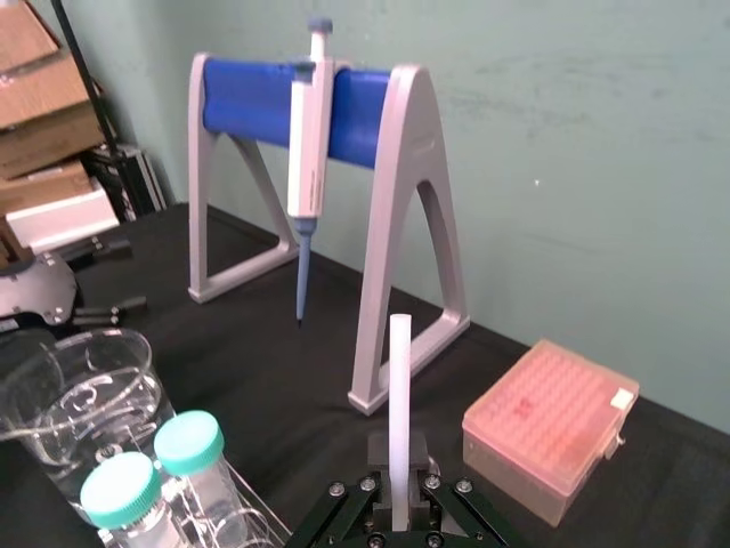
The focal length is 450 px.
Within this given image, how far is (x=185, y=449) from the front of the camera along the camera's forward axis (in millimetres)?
234

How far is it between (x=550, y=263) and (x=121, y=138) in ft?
5.531

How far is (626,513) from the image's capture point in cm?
31.1

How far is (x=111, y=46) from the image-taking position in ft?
4.669

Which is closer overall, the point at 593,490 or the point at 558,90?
the point at 593,490

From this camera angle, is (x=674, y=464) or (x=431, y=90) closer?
(x=431, y=90)

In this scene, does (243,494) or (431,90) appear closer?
(431,90)

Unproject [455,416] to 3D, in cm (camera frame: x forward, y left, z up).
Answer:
(39.2, -7.5, -11.8)

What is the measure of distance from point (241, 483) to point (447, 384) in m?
0.199

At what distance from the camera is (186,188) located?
1.528 meters

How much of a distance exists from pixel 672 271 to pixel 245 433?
0.570 meters

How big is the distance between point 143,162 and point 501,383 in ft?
5.219

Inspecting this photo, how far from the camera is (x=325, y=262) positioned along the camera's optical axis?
2.074ft

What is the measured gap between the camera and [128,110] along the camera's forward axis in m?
1.555

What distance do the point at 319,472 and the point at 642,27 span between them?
1.885ft

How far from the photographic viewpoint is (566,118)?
596 millimetres

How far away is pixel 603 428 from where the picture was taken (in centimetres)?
31.1

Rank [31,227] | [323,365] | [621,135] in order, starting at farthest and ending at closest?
[31,227], [621,135], [323,365]

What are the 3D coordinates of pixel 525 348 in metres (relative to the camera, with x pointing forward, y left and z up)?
(0.457, -0.159, -0.069)

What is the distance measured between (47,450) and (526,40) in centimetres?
66.1

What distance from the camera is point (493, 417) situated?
12.80 inches

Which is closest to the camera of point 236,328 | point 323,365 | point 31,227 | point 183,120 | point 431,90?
point 431,90

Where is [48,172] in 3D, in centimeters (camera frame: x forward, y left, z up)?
(154.7, 111.6, 37.6)
